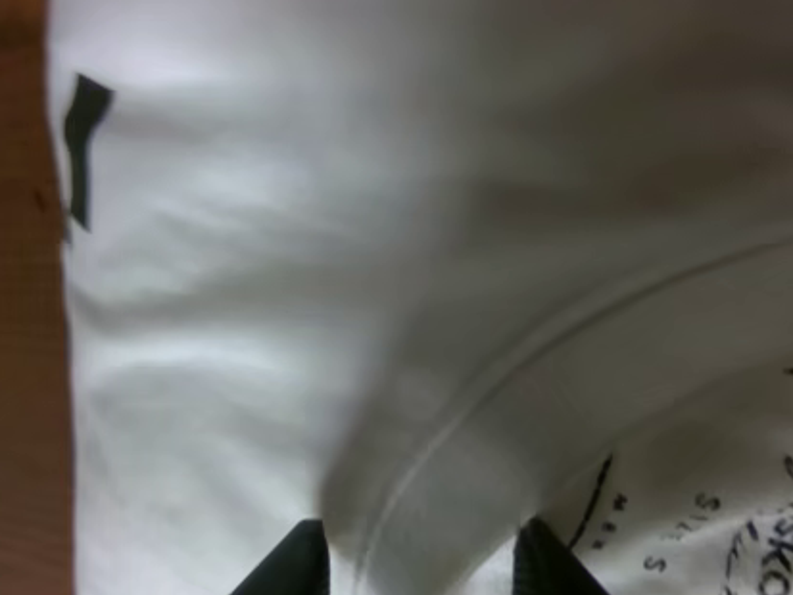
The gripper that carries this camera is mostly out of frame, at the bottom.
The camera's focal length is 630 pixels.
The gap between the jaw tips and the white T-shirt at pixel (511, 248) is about 0.051 m.
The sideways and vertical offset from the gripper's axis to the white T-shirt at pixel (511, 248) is 0.014 m to the right and 0.044 m up.
